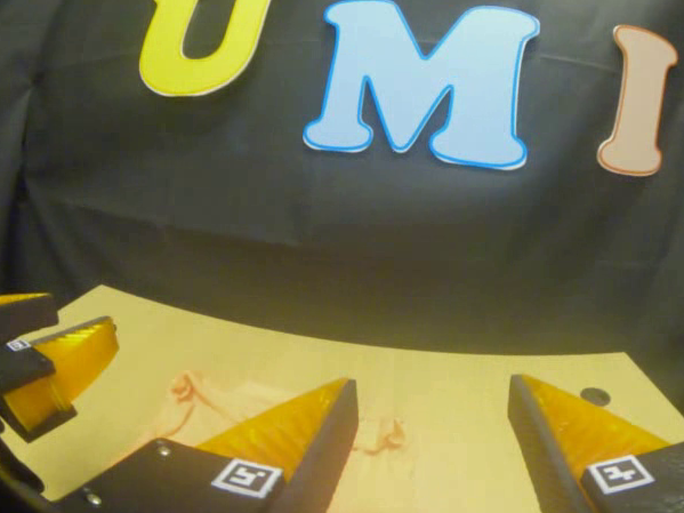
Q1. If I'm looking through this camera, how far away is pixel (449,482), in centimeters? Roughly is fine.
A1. 32 centimeters or so.

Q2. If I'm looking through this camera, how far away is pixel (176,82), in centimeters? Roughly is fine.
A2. 55 centimeters or so.

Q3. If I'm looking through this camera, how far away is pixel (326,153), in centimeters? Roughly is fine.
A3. 53 centimeters or so.

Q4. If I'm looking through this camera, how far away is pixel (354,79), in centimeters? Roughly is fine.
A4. 49 centimeters or so.

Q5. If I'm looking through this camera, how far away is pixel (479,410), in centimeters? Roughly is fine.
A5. 44 centimeters or so.

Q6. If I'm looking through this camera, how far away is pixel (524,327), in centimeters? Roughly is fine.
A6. 56 centimeters or so.

